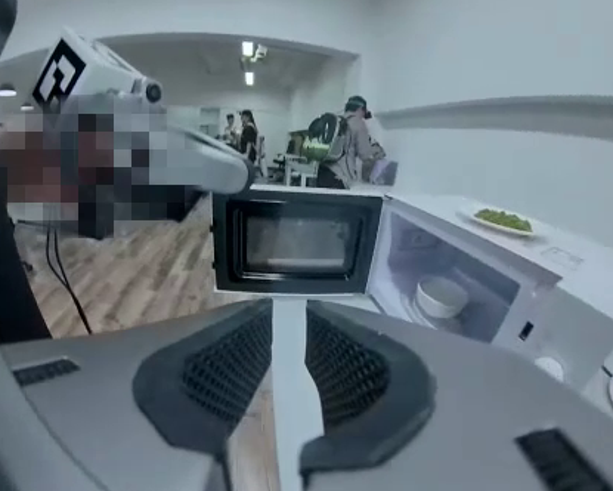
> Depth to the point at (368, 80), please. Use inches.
77.9 in.
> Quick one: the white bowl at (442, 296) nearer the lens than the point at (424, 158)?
Yes.
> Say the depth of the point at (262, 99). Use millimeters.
3631 mm.
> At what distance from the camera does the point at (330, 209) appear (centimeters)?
44.9 cm.
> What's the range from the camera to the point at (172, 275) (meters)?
1.782 m.
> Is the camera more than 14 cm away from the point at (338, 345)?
No.
